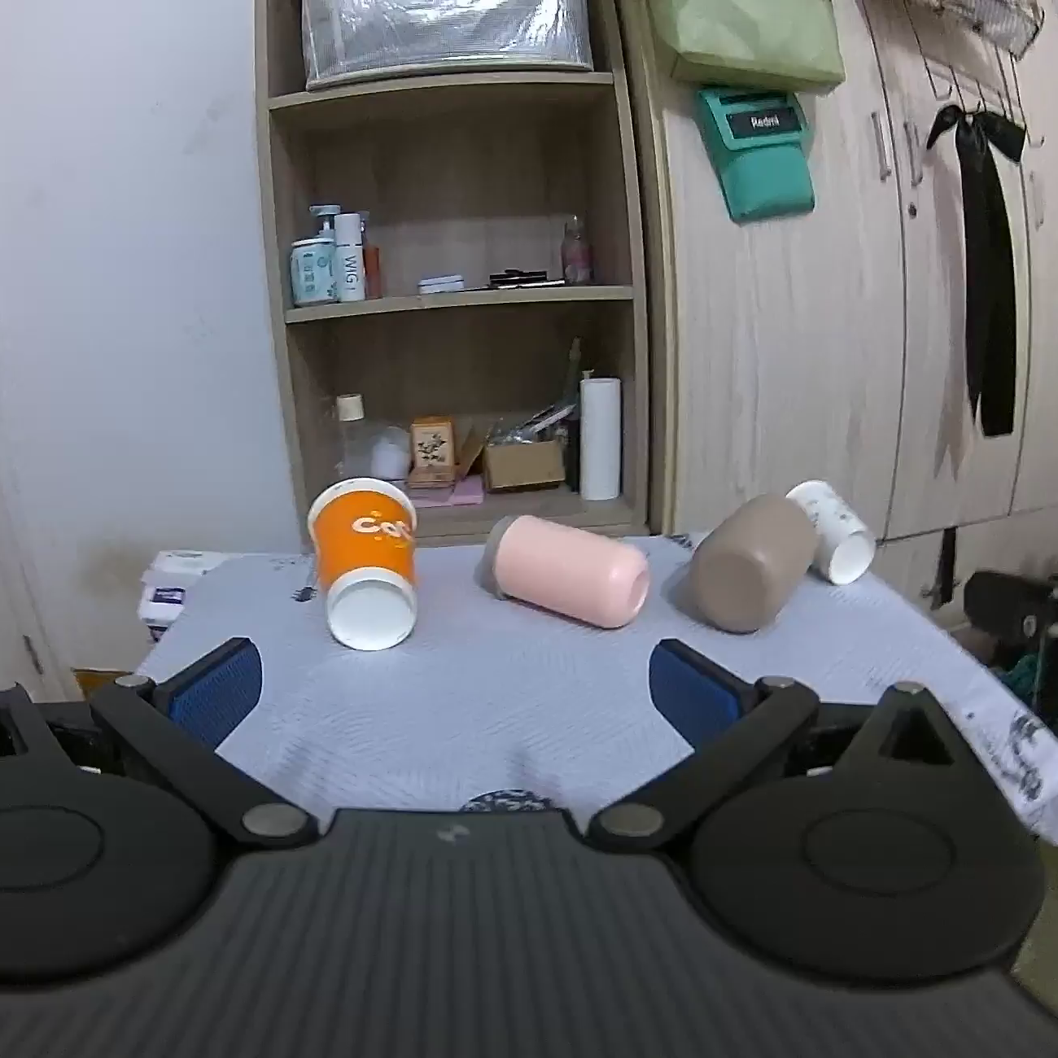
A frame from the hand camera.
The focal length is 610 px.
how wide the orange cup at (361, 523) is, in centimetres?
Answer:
6.7
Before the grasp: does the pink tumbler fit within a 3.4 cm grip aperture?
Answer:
nope
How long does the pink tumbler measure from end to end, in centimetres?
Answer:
11.8
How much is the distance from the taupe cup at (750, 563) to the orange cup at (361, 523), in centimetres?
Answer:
25.6
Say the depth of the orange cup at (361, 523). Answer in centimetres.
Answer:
41.2
